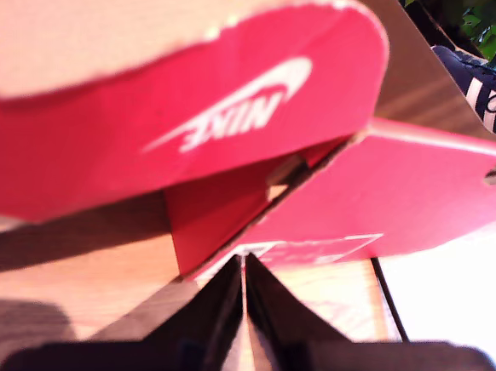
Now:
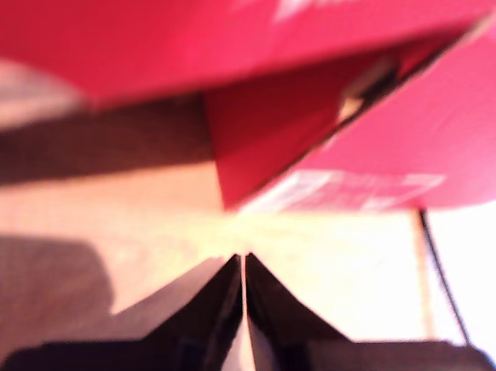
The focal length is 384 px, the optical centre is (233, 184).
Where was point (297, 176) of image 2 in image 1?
[241, 247]
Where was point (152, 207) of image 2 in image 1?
[110, 283]
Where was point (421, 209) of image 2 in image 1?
[372, 258]
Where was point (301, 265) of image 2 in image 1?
hidden
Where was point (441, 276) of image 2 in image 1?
[398, 322]
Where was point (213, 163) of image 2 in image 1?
[169, 236]
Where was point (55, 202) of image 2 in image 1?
[15, 289]
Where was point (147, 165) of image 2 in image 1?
[105, 243]
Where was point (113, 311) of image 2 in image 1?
out of view
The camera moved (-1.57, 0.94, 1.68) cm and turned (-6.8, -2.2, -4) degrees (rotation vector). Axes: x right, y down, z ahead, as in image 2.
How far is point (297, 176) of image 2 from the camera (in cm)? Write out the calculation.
Match in image 1: (241, 247)
Lens distortion: small
With the camera's turn undone = (241, 247) rotated by (6.8, 2.2, 4) degrees = (253, 202)
Parallax in x = 253 - 297 = -44 px
Pixels from centre = 253 - 233 = 20 px
Depth = (focal length × move right - pixels from centre × move ahead) / parallax = (384 × (-1.57) - 20 × 1.68) / (-44) = (-602.88 - 33.6) / (-44) = -636.48 / (-44) = 14.5 cm
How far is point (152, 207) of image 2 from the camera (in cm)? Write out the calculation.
Match in image 1: (110, 283)
Lens distortion: small
With the camera's turn undone = (110, 283) rotated by (6.8, 2.2, 4) degrees = (124, 227)
Parallax in x = 124 - 152 = -28 px
Pixels from centre = 124 - 233 = -109 px
Depth = (focal length × move right - pixels from centre × move ahead) / parallax = (384 × (-1.57) - (-109) × 1.68) / (-28) = (-602.88 - (-183.12)) / (-28) = -419.76 / (-28) = 15.0 cm
